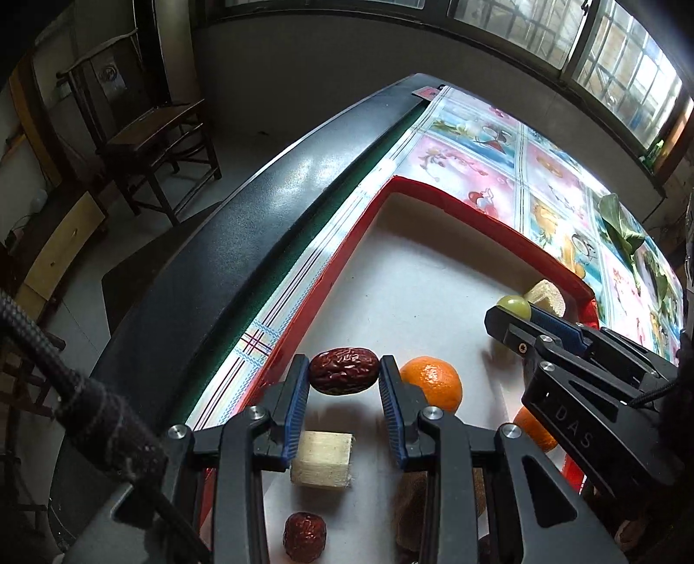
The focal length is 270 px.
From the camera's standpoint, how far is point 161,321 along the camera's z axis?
131 mm

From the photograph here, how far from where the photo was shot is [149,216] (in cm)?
104.2

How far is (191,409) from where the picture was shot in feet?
0.388

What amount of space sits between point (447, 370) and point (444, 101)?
40.1 cm

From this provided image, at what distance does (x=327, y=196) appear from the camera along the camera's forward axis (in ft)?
0.626

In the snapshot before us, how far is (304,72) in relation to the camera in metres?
0.942

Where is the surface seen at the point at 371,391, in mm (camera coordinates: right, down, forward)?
(14, 50, 131)

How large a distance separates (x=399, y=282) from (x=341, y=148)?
0.467 ft

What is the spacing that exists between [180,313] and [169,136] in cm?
112.6

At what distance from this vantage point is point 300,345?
0.442 ft

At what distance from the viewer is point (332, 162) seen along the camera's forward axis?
8.11 inches

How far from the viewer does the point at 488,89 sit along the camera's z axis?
0.711 meters

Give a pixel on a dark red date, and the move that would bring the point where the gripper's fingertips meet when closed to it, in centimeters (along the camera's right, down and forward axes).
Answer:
[344,370], offset (0.0, -0.3, -2.2)

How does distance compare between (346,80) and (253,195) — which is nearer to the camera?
(253,195)

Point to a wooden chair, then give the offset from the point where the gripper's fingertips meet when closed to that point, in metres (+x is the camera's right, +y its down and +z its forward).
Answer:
(156,139), offset (-0.710, -0.618, 0.568)

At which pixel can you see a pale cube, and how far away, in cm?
[322, 460], 9.2 cm

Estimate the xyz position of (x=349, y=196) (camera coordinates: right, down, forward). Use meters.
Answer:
(0.004, -0.076, 0.200)

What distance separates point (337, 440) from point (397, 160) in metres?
0.235

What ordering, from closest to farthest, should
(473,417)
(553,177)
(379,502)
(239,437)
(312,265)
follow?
1. (239,437)
2. (379,502)
3. (473,417)
4. (312,265)
5. (553,177)

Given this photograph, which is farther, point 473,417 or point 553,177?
point 553,177

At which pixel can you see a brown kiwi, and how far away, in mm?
[412, 508], 102 mm

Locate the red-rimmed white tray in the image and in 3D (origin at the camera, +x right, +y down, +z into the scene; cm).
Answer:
(441, 231), at (6.9, -4.4, 17.8)
